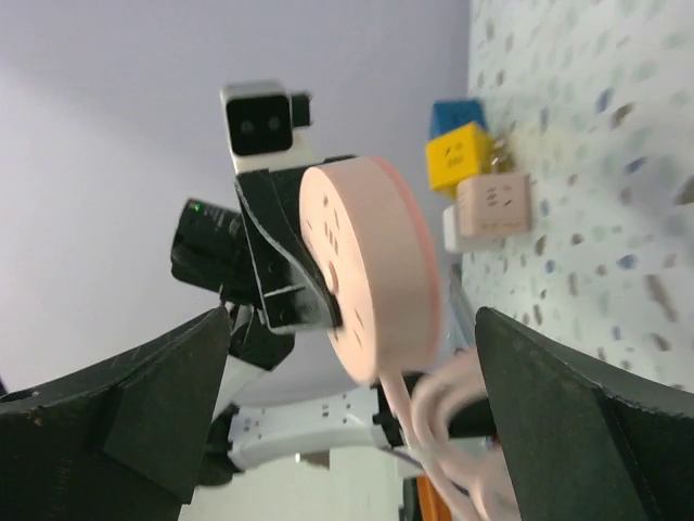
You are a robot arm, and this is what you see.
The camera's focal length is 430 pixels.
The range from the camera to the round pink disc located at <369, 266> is 147 mm.
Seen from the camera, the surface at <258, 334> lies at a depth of 382 mm.
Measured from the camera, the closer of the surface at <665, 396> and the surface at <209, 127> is the surface at <665, 396>.
